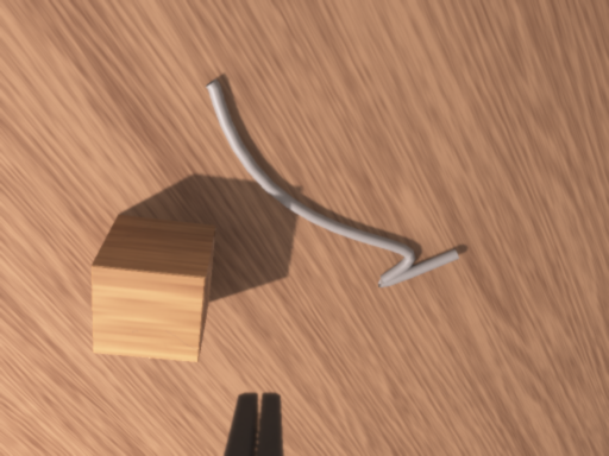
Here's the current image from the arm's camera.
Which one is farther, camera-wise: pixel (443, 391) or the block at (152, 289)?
Pixel (443, 391), it's more distant.
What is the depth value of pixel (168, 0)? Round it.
Somewhere near 24 cm.
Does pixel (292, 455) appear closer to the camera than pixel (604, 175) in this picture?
no
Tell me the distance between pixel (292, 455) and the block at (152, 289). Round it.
They're about 18 cm apart.
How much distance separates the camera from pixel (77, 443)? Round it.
It's 35 cm away.
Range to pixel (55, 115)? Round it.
About 26 cm from the camera.
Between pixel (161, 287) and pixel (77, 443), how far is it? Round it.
About 17 cm, straight-line.
